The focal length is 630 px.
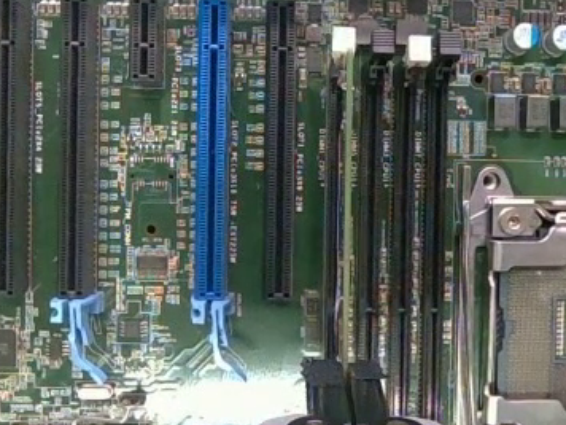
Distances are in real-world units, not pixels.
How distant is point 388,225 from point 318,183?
2.6 cm

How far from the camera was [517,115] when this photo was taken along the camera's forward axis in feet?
0.639

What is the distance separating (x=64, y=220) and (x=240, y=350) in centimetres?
6.8

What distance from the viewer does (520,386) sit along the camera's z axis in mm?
198

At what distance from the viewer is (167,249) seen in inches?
7.86

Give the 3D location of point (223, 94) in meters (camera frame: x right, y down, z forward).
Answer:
(-0.018, -0.036, 0.191)

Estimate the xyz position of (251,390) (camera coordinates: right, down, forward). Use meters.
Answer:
(-0.010, 0.056, 0.202)

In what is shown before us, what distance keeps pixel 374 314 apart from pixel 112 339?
8.3cm

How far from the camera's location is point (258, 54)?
19.6 centimetres

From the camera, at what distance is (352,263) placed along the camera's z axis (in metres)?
0.197

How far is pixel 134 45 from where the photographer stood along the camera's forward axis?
7.58 inches

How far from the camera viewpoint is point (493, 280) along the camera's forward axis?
0.639ft

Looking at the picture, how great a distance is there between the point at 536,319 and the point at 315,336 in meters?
0.071

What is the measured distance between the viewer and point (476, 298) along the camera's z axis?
198 mm

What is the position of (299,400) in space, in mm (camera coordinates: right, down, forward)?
(6, 59, 201)

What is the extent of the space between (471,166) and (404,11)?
0.176 feet

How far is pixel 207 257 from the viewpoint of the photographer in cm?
19.3
